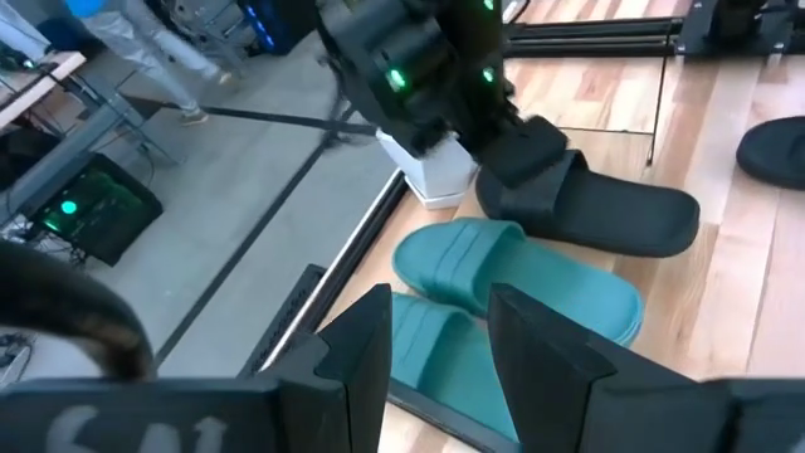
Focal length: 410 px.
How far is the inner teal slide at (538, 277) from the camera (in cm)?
46.4
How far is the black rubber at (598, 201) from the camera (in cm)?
42.1
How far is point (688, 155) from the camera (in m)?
0.508
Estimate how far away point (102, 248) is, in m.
2.223
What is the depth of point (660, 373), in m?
0.061
